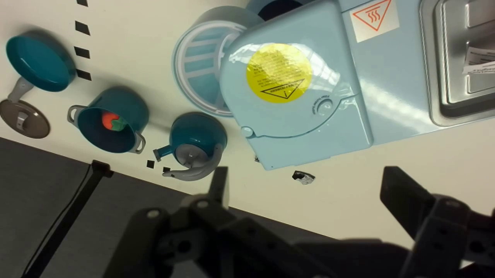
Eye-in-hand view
Query: Suppose the robot spins its wrist half a turn around the camera's viewing axis. Would the small round button at pixel (323, 109) then appear right or left of the teal kettle? Answer in JSON.
Result: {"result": "left"}
Query: If someone meant to list the teal kettle and the small round button at pixel (323, 109) from right to left but mistakenly went left to right, which would they name first, the small round button at pixel (323, 109) or the teal kettle? Answer in JSON.
Result: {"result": "the teal kettle"}
Query: Suppose a sound pulse were emitted from the camera. Which would it hit later, the teal kettle or the small round button at pixel (323, 109)? Answer in JSON.
Result: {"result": "the teal kettle"}
